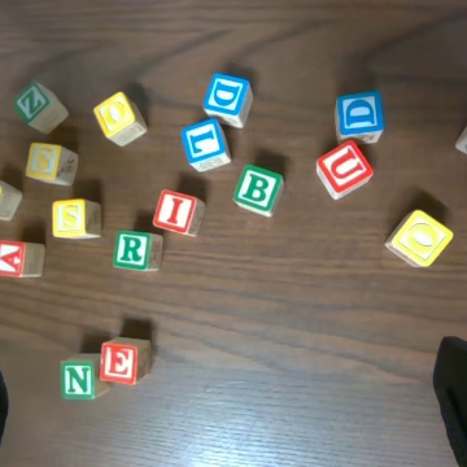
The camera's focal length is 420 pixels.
To slide the yellow block at (114, 110) until it touches the cube at (420, 239), which way, right or left, must the yellow block at (114, 110) be pushed as seen in the image?
Answer: right
If a vertical line swept across the image from right to left, which would it hit last: the yellow block at (114, 110) or the cube at (420, 239)?
Answer: the yellow block
